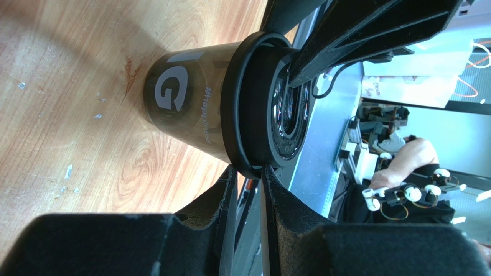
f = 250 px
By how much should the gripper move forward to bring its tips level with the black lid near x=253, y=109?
1.0 cm
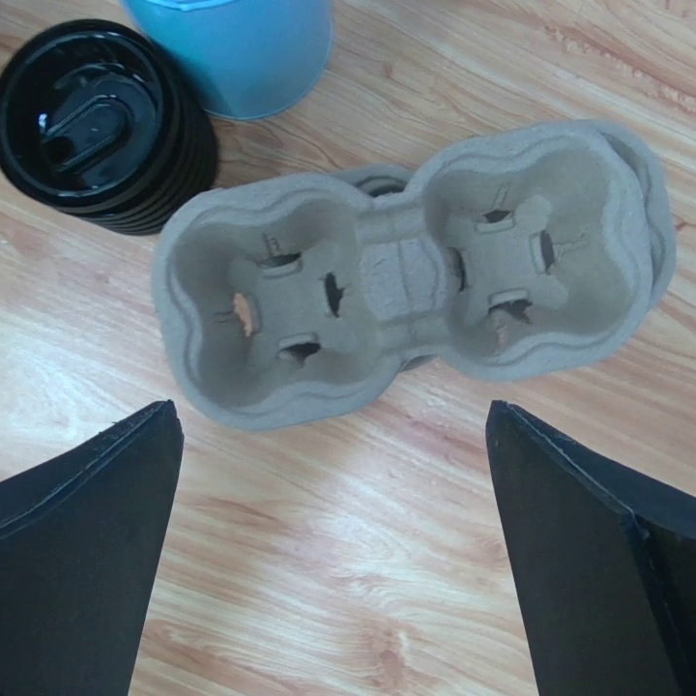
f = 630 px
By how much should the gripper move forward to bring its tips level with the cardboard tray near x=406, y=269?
11.2 cm
